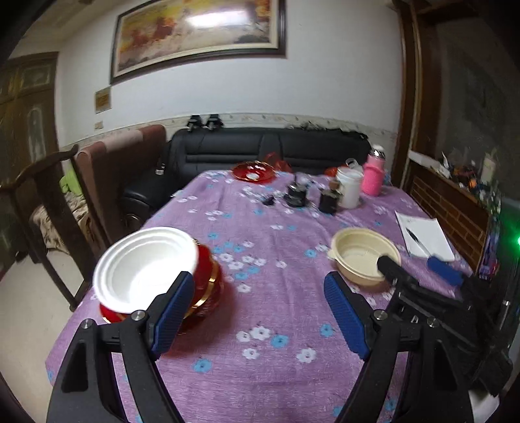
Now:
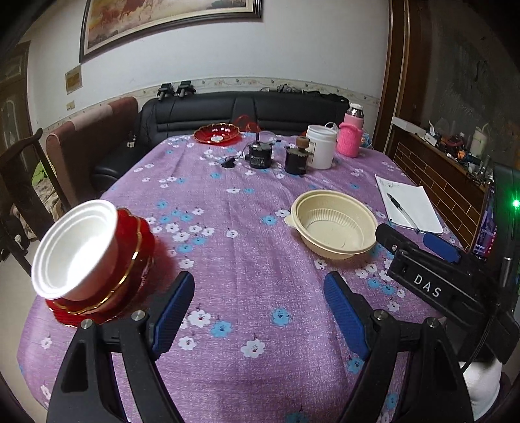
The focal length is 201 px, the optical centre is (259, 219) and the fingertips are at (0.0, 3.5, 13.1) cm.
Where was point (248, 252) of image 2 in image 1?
[297, 280]
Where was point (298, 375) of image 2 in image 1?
[342, 374]
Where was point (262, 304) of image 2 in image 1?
[312, 321]
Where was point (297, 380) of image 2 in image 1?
[342, 378]
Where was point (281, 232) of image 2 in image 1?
[322, 263]
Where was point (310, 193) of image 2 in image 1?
[345, 231]
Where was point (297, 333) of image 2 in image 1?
[340, 342]
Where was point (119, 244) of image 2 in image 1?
[198, 269]
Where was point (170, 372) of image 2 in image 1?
[237, 378]
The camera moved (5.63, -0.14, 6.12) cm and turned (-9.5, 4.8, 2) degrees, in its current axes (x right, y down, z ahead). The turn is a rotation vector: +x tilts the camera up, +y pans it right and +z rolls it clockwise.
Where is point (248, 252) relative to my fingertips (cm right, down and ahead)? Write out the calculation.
Match in image 1: (297, 280)
Lens distortion: too large to triangulate
Depth ≈ 29.7 cm
Right of the camera = (x - centre x) × depth / focal length = (248 - 259) × 29.7 / 201 = -1.6 cm
Down from the camera = (y - centre y) × depth / focal length = (252 - 219) × 29.7 / 201 = 4.9 cm
Offset = (right, down, depth) - fingertips = (-1.6, 4.9, 29.7) - (0.0, 3.5, 13.1) = (-1.6, 1.4, 16.6) cm
Between the fingers? no
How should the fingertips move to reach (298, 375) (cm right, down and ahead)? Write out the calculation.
Match in image 1: (342, 374)
Lens distortion: too large to triangulate
Depth ≈ 16.3 cm
Right of the camera ≈ 4.2 cm
Down from the camera ≈ 16.6 cm
Offset = (right, down, depth) - fingertips = (4.2, 16.6, 16.3) - (0.0, 3.5, 13.1) = (4.2, 13.1, 3.2) cm
Between the fingers? no
